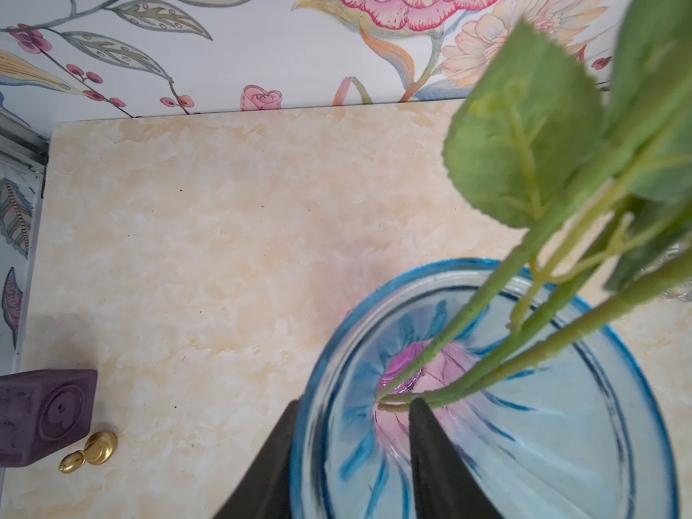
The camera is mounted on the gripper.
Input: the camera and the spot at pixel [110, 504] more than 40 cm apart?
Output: No
